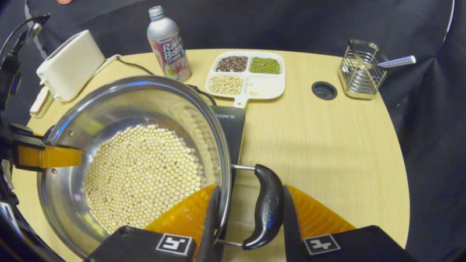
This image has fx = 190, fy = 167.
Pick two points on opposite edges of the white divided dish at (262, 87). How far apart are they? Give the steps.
Actual size ≈ 16.5 cm
Edges: (206, 78), (285, 80)
Size in pixels = √((285 − 206)² + (80 − 78)²) = 79 px
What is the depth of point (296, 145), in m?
0.281
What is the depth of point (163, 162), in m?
0.211
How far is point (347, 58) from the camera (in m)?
0.332
